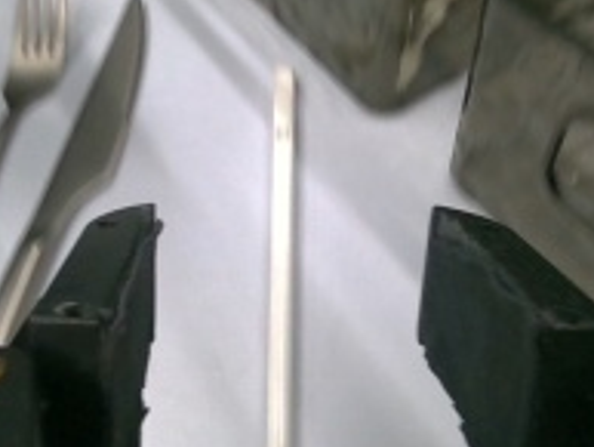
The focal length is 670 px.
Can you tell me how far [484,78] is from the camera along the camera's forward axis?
0.571 feet

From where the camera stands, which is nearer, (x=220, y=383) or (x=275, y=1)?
(x=220, y=383)

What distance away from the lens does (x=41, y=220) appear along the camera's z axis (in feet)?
0.706

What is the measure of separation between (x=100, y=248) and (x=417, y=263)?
0.429ft

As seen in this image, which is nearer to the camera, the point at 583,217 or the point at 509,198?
the point at 583,217

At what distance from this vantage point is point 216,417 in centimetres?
18.0

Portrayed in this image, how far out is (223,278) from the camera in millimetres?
202

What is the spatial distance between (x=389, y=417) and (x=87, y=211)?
0.116 meters

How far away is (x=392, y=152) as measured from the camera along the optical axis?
224mm

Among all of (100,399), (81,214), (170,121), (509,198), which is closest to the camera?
(100,399)

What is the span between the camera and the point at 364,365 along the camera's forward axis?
0.609ft

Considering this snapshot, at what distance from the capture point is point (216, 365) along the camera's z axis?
18.7cm

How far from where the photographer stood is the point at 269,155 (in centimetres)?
22.8

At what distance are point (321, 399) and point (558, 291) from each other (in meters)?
0.112

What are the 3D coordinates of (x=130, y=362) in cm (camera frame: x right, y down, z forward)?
(-2.1, 1.7, 8.1)

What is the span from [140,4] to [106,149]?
0.078 m

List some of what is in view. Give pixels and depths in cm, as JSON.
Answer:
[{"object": "table chopstick", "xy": [281, 146], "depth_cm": 22.8}]

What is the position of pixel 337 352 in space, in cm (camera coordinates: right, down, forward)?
(1.0, 3.6, 18.8)
